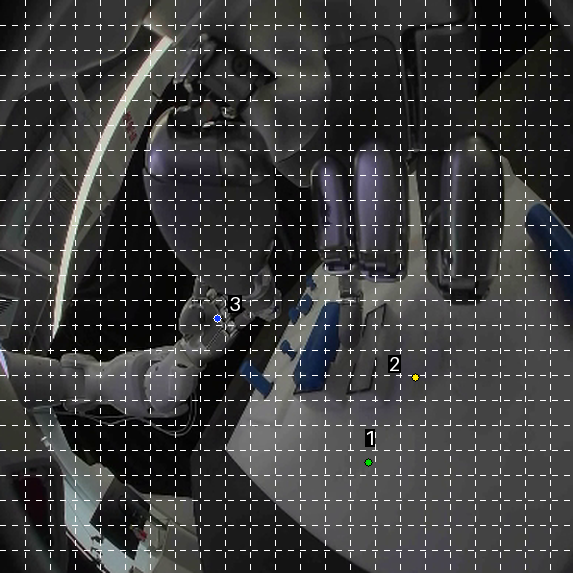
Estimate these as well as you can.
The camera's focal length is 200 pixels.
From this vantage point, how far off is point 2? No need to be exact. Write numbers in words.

Seventy-eight millimetres

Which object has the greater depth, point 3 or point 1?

Point 3

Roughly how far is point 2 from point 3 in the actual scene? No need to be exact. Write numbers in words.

Three hundred thirty-four millimetres

